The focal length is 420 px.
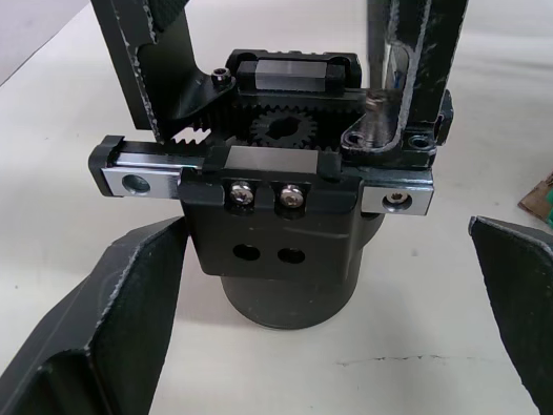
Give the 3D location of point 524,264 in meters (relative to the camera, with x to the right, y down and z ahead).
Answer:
(0.048, 0.011, 0.078)

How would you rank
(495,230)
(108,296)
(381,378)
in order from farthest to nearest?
(381,378)
(495,230)
(108,296)

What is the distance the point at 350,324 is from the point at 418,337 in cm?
2.1

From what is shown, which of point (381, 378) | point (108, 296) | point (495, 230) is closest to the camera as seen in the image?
point (108, 296)

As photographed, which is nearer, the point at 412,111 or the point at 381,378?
the point at 412,111

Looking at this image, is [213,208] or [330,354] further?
[330,354]

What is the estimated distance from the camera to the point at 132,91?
0.085 meters

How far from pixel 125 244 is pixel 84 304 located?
17mm

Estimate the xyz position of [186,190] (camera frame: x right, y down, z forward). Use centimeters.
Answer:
(-1.7, -0.3, 8.1)

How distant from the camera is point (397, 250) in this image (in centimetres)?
14.5

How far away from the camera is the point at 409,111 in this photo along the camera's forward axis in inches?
3.17

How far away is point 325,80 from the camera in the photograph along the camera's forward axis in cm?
10.5

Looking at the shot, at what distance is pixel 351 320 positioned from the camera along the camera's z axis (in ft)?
0.423

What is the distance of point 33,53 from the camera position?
0.274 meters

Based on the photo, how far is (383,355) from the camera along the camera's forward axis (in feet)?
0.396

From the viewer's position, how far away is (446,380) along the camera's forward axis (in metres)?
0.114

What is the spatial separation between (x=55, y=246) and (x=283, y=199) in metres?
0.115

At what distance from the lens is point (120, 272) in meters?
0.071

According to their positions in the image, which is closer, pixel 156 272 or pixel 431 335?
pixel 156 272

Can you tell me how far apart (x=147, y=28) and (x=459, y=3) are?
5.1 cm

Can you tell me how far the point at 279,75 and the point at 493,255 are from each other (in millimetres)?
67

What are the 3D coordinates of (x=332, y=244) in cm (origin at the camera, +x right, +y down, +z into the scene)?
(1.1, 0.7, 8.4)

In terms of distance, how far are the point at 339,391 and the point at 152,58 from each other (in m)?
0.097
